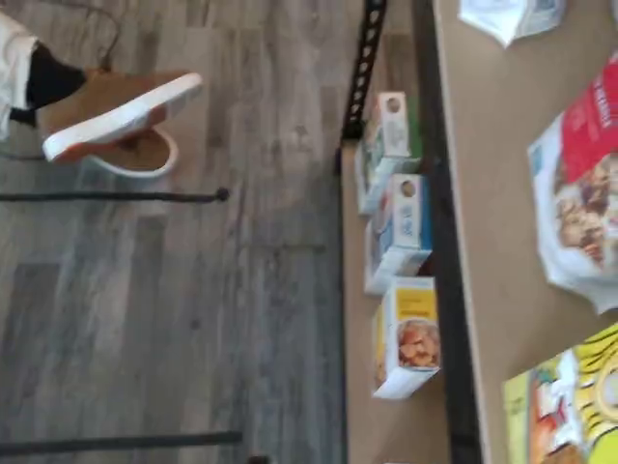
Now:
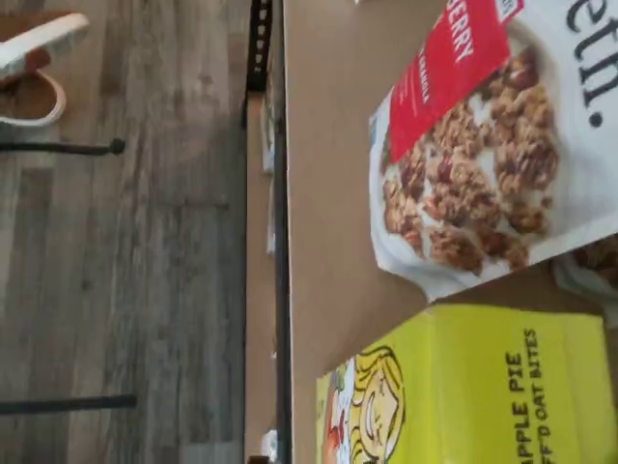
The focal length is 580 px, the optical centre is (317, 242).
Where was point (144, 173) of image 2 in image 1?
[246, 219]
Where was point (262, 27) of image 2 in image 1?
[362, 79]
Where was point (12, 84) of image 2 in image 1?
[133, 139]
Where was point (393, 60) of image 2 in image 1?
[542, 96]
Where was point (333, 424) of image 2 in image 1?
[545, 413]
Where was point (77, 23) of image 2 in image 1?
[193, 82]
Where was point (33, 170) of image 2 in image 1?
[147, 217]
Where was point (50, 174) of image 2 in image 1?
[163, 221]
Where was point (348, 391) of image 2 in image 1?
[567, 379]
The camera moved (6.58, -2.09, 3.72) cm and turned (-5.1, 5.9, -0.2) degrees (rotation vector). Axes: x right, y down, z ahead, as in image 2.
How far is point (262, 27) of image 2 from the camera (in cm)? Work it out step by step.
Match in image 1: (362, 79)
Lens distortion: small
Without the rotation = (362, 79) rotated by (5.1, -5.9, 0.2) degrees = (303, 22)
Shift in x = 303 - 262 = 41 px
Pixels from centre = 303 - 317 = -14 px
Depth = (focal length · move right - pixels from centre · move ahead) / shift = (580 · 6.58 - (-14) · 3.72) / 41 = (3816.4 - (-52.08)) / 41 = 3868.48 / 41 = 94.4 cm
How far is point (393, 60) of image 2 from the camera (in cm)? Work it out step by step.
Match in image 1: (542, 96)
Lens distortion: small
Without the rotation = (542, 96) rotated by (5.1, -5.9, 0.2) degrees = (481, 46)
Shift in x = 481 - 393 = 88 px
Pixels from centre = 481 - 317 = 164 px
Depth = (focal length · move right - pixels from centre · move ahead) / shift = (580 · 6.58 - 164 · 3.72) / 88 = (3816.4 - 610.08) / 88 = 3206.32 / 88 = 36.4 cm
